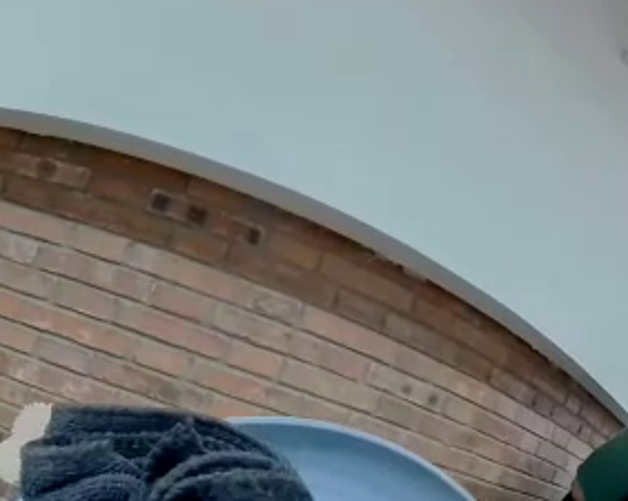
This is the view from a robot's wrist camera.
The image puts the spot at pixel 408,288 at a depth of 0.847 m.
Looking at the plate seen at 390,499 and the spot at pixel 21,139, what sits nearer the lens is the plate seen at 390,499.
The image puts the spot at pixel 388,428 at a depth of 0.778 m.
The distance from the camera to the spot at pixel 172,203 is 0.657 m.
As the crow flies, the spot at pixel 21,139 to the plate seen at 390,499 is 0.846 m.
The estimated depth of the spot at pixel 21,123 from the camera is 0.491 m.
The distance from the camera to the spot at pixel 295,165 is 0.600 m.
